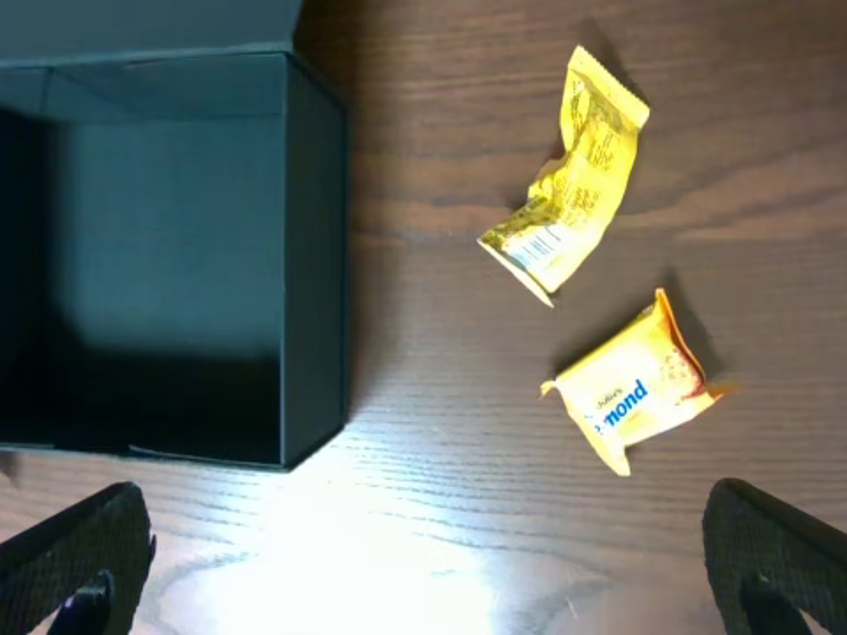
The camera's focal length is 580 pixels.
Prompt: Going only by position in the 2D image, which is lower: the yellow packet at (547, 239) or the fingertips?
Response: The fingertips.

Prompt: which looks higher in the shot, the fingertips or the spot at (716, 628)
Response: The fingertips.

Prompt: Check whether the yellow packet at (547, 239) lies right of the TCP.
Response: Yes.

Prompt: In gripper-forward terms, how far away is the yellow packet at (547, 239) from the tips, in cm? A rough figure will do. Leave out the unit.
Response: 18

